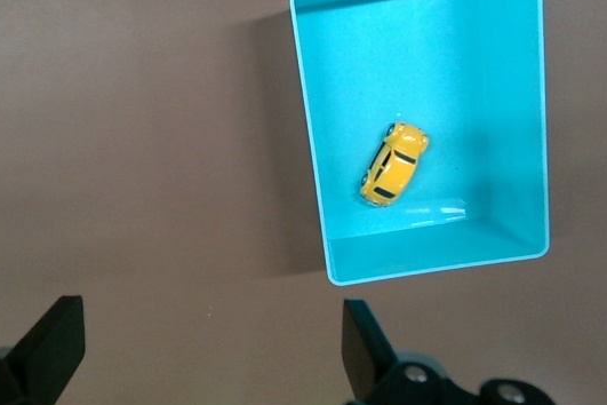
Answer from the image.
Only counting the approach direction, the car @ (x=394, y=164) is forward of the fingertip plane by 36.5cm.
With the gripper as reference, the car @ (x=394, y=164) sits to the right.
